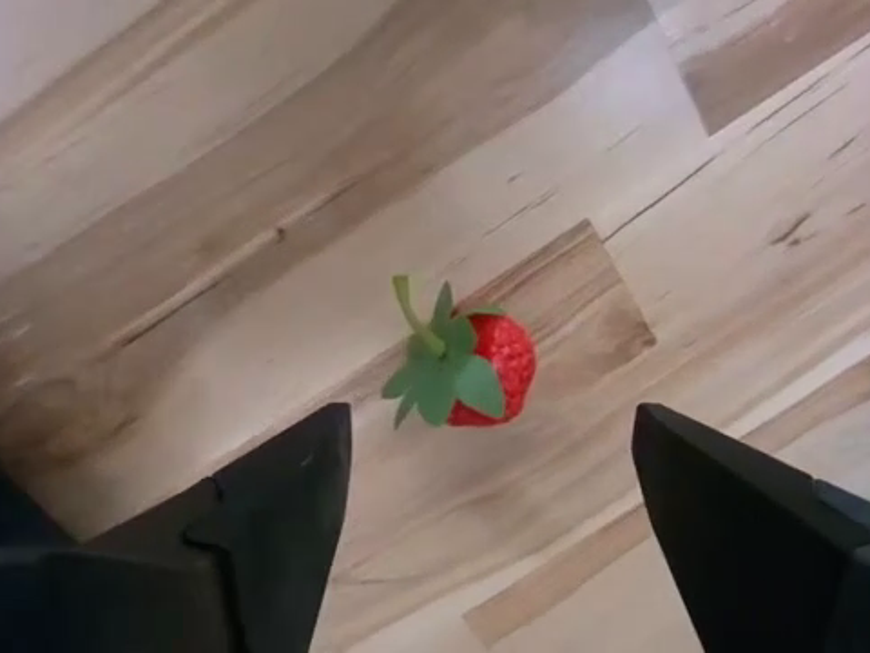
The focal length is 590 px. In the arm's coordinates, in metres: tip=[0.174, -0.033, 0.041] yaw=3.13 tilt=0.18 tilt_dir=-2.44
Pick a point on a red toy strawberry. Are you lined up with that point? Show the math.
Red toy strawberry: at (461, 380)
Where the gripper would land: (480, 389)
Gap right in the image: about -0.005 m
Gap up in the image: about 0.003 m
Image right, in the arm's axes = (cos(yaw), sin(yaw)) = (cos(3.13), sin(3.13)) = (-1.000, 0.012)
Image up, in the arm's axes = (-sin(yaw), cos(yaw)) = (-0.012, -1.000)
Move = gap right * image right + gap up * image up = -0.005 * (-1.000, 0.012) + 0.003 * (-0.012, -1.000) = (0.005, -0.003) m
Goal = tip + move = (0.174, -0.033) + (0.005, -0.003) = (0.179, -0.036) m
Distance to move = sqrt(0.005^2 + (-0.003)^2) = 0.006 m
Lined up (within 0.02 m)? 0.006 < 0.02, so yes
